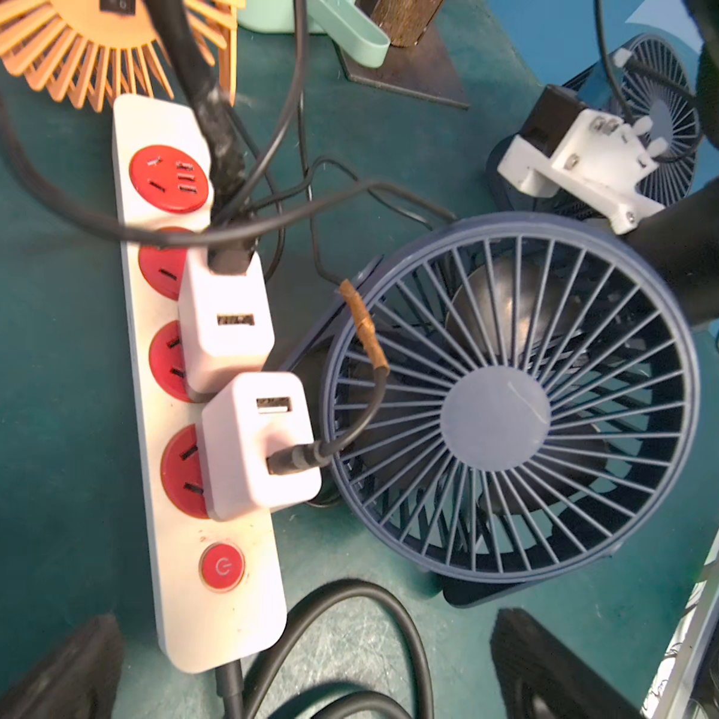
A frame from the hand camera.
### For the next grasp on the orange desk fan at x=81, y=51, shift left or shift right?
Left

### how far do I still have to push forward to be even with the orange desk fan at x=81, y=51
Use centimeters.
About 15.7 cm

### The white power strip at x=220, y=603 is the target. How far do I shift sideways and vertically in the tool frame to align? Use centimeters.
3.2 cm left; 4.5 cm down

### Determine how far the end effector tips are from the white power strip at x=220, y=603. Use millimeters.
About 63 mm

